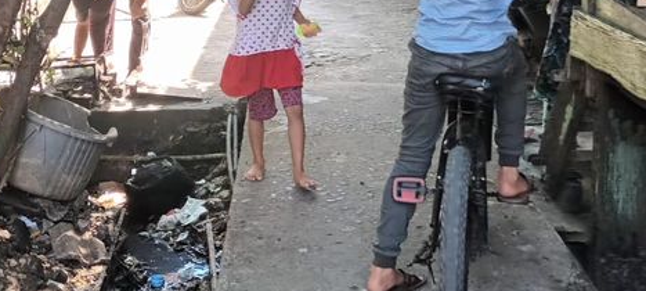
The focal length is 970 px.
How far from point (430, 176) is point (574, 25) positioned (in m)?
0.99

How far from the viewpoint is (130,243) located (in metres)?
5.58

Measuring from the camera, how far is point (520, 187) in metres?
3.89

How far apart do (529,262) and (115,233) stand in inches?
90.9

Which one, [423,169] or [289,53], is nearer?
[423,169]

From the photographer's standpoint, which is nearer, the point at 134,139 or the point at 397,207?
the point at 397,207

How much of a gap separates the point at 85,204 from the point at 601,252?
283cm

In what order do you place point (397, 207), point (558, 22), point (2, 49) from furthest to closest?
point (558, 22), point (2, 49), point (397, 207)

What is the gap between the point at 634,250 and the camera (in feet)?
14.7

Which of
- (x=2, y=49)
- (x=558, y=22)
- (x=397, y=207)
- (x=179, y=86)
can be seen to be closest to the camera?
(x=397, y=207)

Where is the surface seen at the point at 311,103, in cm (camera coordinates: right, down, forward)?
(-8, -28, 649)

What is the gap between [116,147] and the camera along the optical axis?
6.60m

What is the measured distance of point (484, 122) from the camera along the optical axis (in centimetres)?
362

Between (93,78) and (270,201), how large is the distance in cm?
261

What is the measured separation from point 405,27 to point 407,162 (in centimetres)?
706

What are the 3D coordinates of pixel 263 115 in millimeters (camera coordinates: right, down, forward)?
(-298, -148, 4850)

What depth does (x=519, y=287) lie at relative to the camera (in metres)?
3.82

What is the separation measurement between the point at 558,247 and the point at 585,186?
1.22 m

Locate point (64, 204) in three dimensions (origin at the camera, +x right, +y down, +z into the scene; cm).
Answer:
(-147, 34, 544)

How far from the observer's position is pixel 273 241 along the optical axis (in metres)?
4.17

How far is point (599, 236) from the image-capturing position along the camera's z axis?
452 centimetres

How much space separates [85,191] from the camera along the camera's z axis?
5.77 m

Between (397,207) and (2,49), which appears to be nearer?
(397,207)
